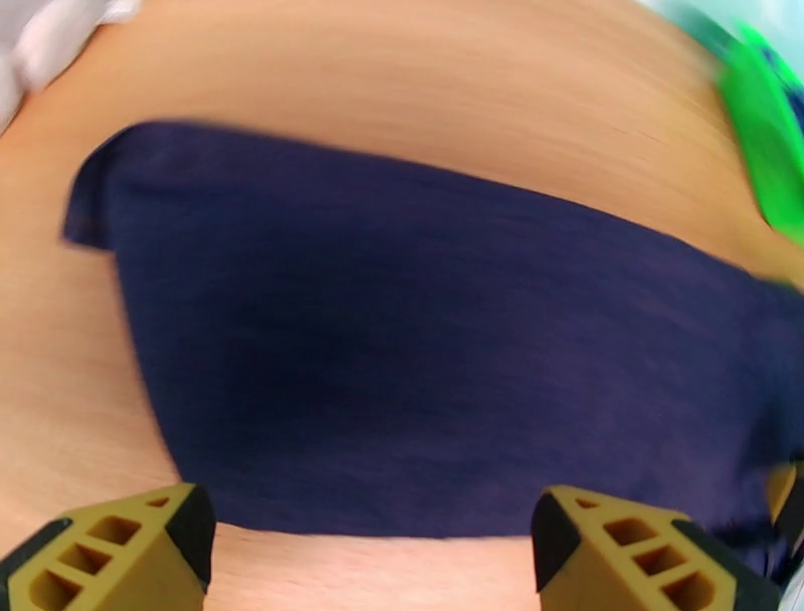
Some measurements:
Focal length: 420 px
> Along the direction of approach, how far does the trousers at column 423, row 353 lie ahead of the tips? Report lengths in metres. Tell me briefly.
0.100m forward.
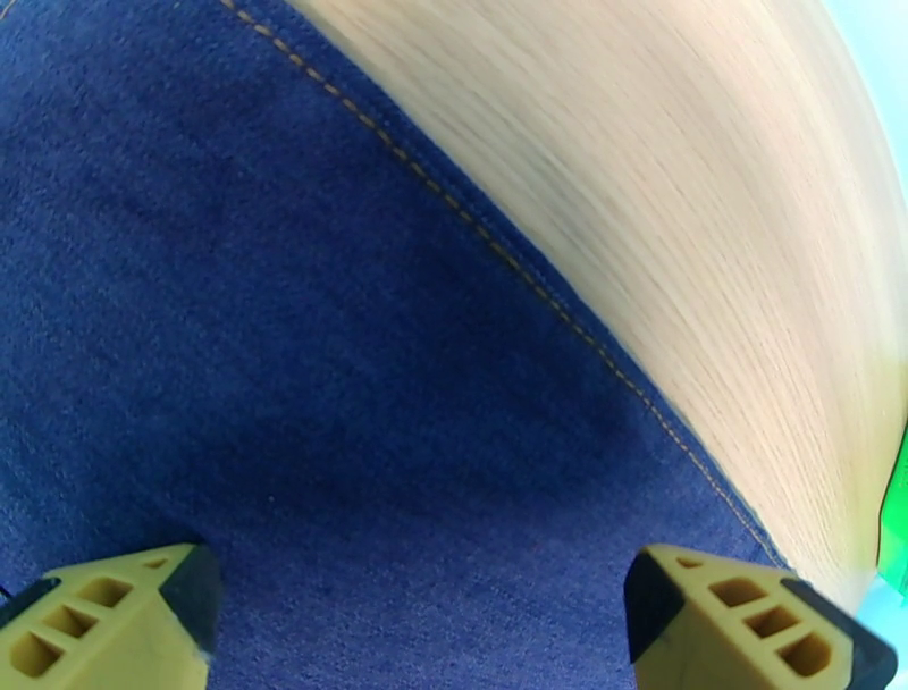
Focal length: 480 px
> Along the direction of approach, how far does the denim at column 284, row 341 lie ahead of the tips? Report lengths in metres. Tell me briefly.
0.025m forward.
